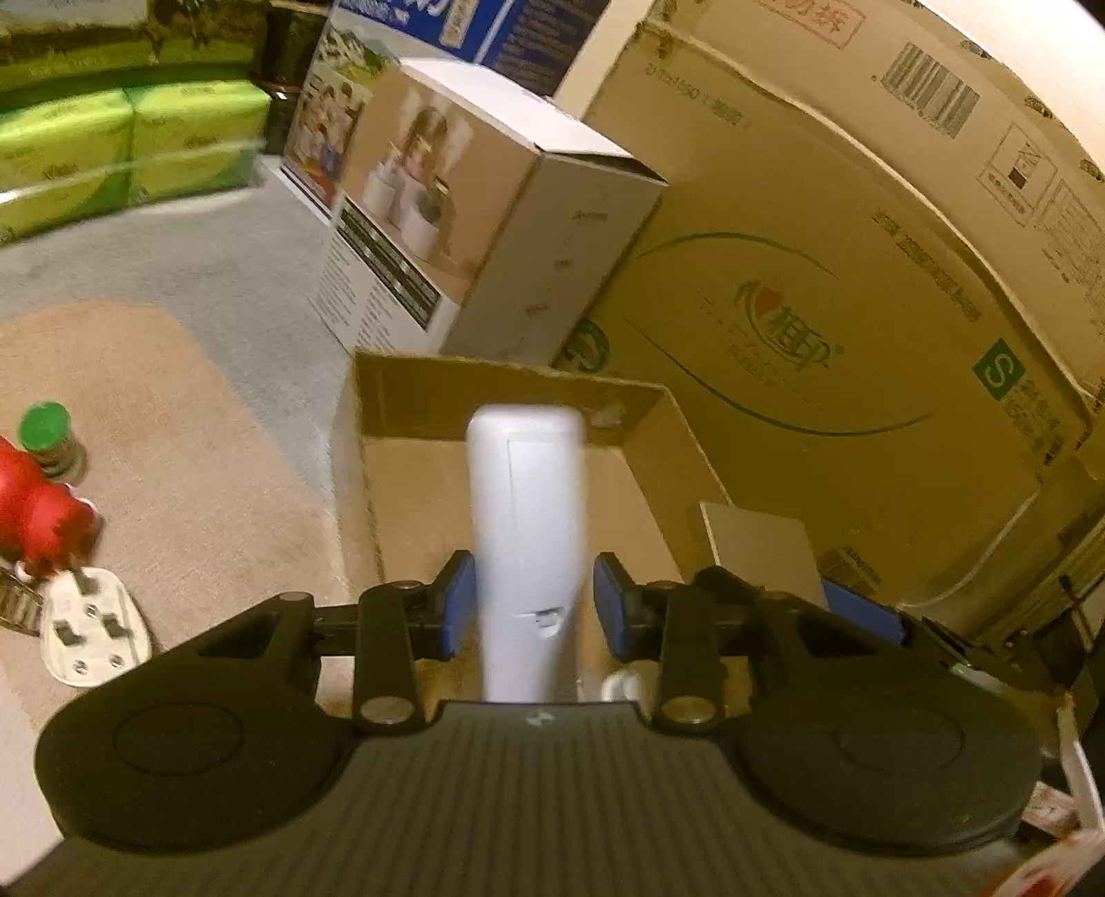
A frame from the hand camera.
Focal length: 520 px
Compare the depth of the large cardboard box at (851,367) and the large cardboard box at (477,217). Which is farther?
The large cardboard box at (851,367) is the more distant one.
